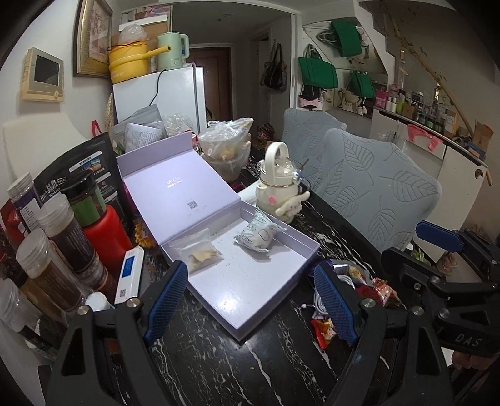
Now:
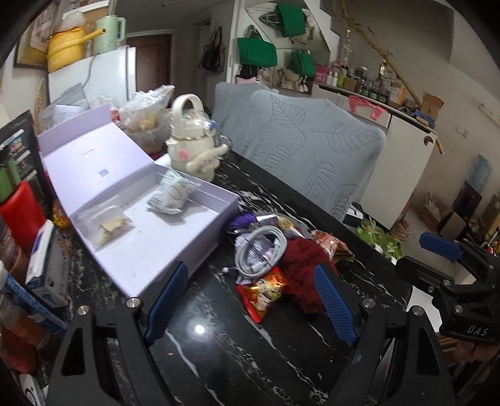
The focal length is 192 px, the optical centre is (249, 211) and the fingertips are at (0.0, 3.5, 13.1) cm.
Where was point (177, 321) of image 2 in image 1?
[260, 343]
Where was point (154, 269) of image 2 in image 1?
[244, 300]
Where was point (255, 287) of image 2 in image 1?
[327, 323]
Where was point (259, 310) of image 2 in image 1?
[326, 339]
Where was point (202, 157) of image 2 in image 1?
[289, 204]
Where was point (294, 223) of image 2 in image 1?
[360, 271]
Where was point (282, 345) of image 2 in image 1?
[336, 366]
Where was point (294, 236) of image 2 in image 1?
[360, 283]
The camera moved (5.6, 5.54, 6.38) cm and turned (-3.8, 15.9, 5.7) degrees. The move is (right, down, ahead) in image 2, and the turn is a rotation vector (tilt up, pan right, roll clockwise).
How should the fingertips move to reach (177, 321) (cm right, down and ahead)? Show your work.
In image 1: (260, 343)
Lens distortion: too large to triangulate
Depth by eye ≈ 19.6 cm
Right of the camera ≈ -8.8 cm
Down from the camera ≈ 13.6 cm
Offset = (right, down, depth) − fingertips = (-8.8, 13.6, 19.6) − (0.0, 3.5, 13.1) = (-8.8, 10.1, 6.5) cm
Would the fingertips close on that exact spot? no
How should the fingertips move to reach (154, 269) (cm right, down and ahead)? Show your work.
In image 1: (244, 300)
Lens distortion: too large to triangulate
Depth by eye ≈ 24.6 cm
Right of the camera ≈ -13.7 cm
Down from the camera ≈ 8.4 cm
Offset = (right, down, depth) − fingertips = (-13.7, 8.4, 24.6) − (0.0, 3.5, 13.1) = (-13.7, 4.9, 11.5) cm
Would the fingertips close on that exact spot? no
